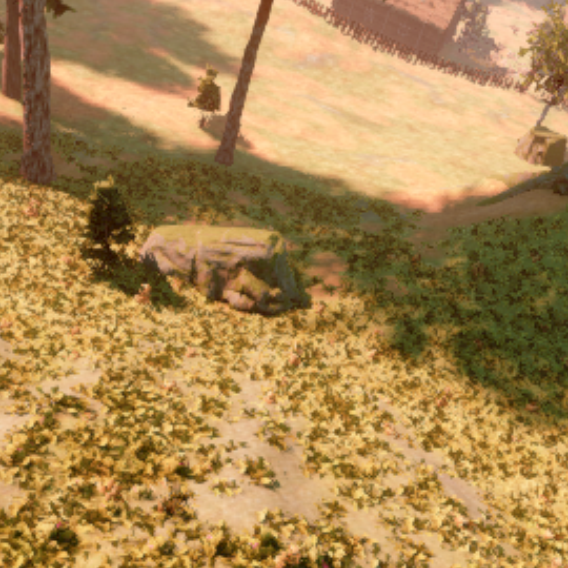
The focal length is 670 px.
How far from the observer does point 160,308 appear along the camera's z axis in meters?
24.1

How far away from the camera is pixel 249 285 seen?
85.3 feet

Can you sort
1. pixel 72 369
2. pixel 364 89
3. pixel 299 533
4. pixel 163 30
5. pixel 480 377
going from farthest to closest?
pixel 364 89 → pixel 163 30 → pixel 480 377 → pixel 72 369 → pixel 299 533

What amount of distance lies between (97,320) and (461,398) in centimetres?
1245

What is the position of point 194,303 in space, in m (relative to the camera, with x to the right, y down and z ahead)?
(-3.31, 0.94, 25.20)

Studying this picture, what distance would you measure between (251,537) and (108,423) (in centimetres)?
470

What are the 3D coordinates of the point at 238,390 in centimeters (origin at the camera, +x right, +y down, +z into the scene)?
(-134, 324, 1965)

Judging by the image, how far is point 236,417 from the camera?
58.3 ft

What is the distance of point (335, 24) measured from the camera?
227 feet

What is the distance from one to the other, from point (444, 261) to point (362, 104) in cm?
3201

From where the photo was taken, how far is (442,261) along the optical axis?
3175cm

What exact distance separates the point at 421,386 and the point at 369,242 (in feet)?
37.4

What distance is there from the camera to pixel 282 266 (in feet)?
87.9

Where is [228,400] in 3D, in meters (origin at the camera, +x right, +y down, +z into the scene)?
(-1.57, 3.37, 18.65)

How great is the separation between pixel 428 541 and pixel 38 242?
61.3 ft

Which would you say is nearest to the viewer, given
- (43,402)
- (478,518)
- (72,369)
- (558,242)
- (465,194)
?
(43,402)

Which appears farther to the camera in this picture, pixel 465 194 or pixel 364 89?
pixel 364 89

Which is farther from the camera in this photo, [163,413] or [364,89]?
[364,89]

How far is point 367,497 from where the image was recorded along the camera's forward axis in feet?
51.1

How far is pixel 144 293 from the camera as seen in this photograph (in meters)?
23.9

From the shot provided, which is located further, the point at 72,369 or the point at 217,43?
the point at 217,43

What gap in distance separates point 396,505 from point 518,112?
6007cm

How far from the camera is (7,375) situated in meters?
16.6
